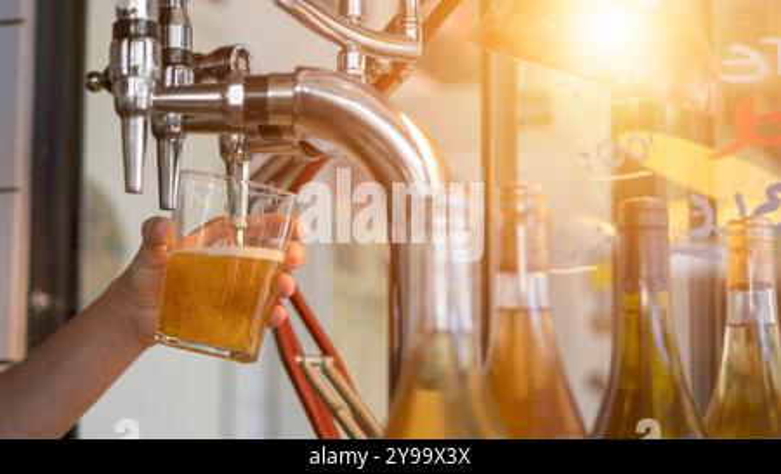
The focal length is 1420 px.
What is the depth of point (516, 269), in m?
0.968
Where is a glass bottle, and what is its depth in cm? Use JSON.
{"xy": [526, 327], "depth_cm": 101.5}
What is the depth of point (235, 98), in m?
0.979
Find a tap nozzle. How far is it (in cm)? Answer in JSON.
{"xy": [236, 181], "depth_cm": 117.2}
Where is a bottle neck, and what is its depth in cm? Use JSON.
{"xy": [445, 290], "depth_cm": 88.4}
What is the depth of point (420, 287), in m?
0.896
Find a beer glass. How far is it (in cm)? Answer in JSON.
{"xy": [224, 264], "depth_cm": 117.5}
